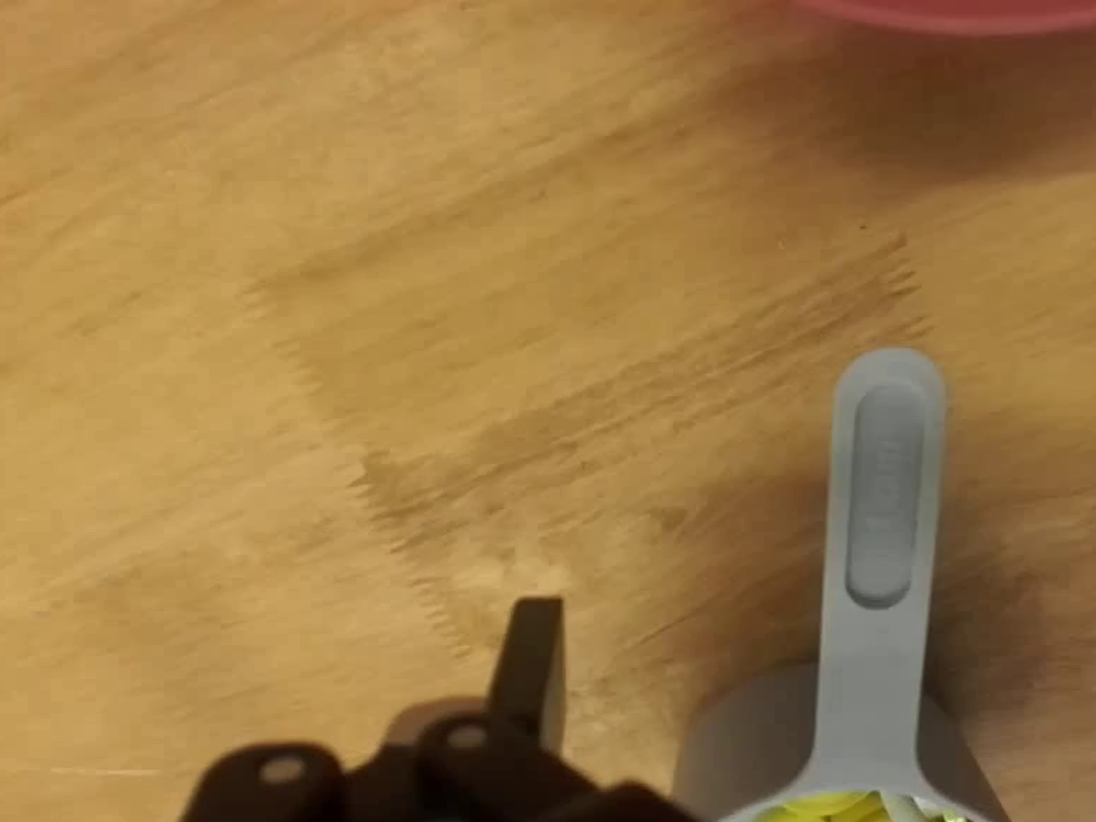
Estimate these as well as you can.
**teleop here, will the slim grey handle fit between the pads at 4.5 cm open? Reply YES or NO.**
YES.

**What distance is the slim grey handle from the camera at? Report lengths in cm. Reply in plain English.**
In camera coordinates, the slim grey handle has a depth of 17.1 cm.

